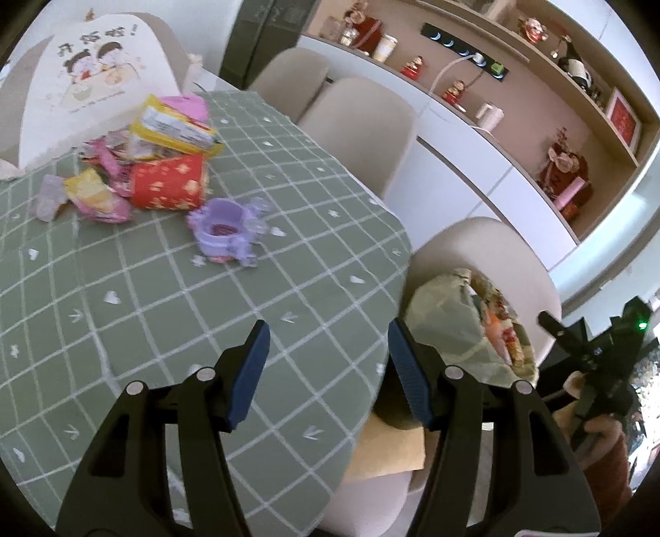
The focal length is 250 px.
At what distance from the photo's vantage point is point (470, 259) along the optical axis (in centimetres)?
38.7

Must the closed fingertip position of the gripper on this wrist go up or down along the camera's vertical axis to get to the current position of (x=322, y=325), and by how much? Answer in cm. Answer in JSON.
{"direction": "down", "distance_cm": 2.7}

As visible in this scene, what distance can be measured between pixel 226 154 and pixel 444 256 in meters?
0.387

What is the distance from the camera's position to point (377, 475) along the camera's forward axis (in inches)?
14.49

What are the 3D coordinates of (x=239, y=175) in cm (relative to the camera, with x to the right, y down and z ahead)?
(-12.4, -12.4, 32.8)

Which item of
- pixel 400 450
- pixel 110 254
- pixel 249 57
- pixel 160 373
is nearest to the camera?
pixel 160 373

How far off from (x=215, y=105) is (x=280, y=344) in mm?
509

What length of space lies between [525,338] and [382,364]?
0.317 metres

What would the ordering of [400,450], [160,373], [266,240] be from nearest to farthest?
[160,373] → [266,240] → [400,450]

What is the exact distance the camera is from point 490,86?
2.598 feet

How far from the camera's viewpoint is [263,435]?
0.543 ft

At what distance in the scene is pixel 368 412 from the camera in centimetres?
21.6

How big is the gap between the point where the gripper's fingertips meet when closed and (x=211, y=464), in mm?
95

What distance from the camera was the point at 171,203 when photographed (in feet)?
0.721

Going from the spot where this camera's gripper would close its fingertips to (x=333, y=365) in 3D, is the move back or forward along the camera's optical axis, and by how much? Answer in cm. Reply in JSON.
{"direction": "forward", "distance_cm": 9.7}

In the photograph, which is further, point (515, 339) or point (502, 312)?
point (502, 312)

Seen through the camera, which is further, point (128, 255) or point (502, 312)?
point (502, 312)

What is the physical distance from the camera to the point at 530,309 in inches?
14.81

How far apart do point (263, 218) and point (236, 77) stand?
1830 mm

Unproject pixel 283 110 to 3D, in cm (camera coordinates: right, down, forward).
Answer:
(-19.3, -67.2, 96.1)

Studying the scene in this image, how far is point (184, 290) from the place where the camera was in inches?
8.22

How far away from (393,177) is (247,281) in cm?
78.2

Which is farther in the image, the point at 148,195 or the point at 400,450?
the point at 400,450

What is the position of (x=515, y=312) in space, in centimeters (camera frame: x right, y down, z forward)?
(35.4, 9.1, 37.8)

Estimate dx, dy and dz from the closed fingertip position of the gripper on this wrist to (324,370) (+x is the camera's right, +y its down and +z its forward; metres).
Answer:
(-0.003, 0.064, 0.090)

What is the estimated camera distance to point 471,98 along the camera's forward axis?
882mm

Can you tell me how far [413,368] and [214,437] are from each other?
0.067 meters
